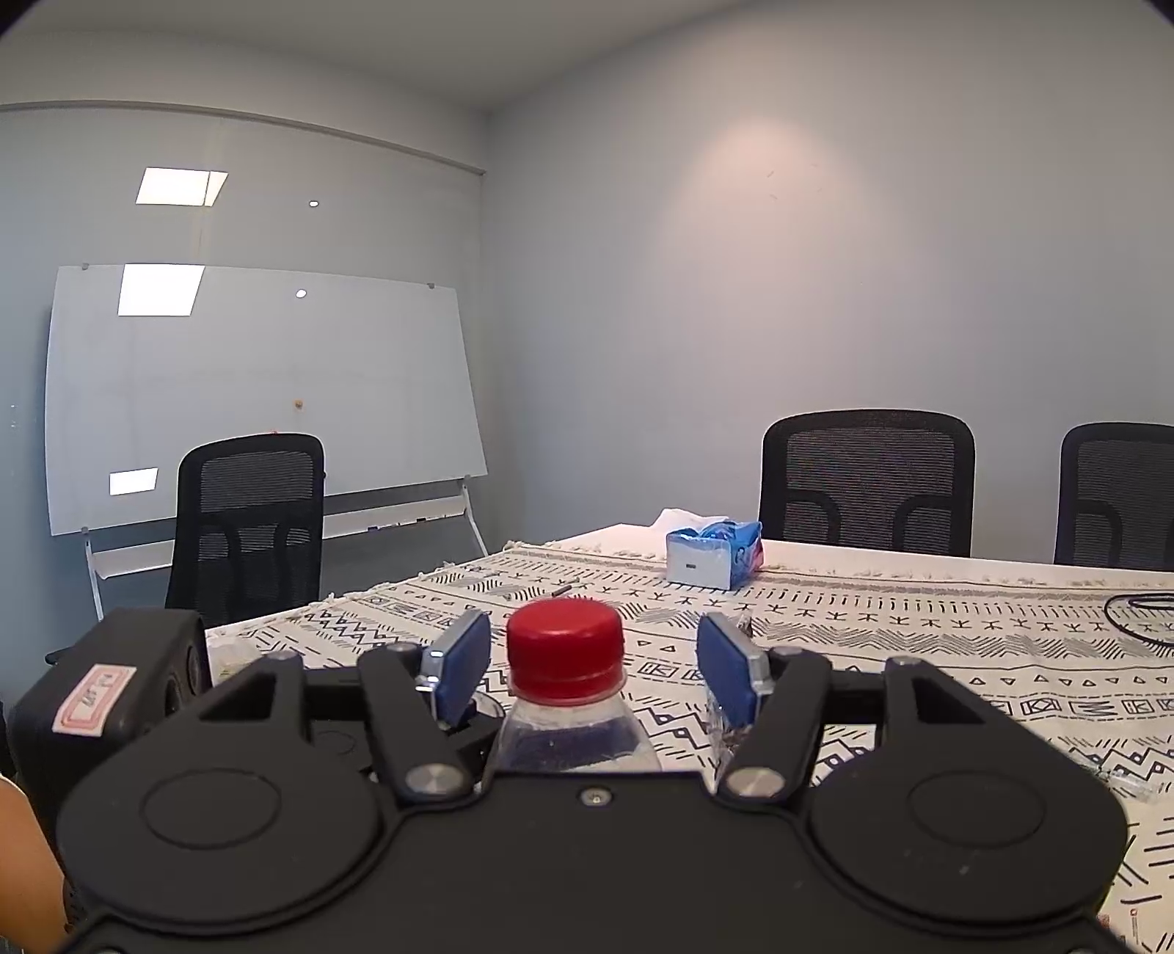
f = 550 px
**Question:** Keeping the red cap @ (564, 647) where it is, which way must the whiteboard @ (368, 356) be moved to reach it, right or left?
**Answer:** right

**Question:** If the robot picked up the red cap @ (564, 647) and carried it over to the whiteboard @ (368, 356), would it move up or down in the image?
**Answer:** up

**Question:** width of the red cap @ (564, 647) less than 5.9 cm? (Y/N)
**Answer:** Y.

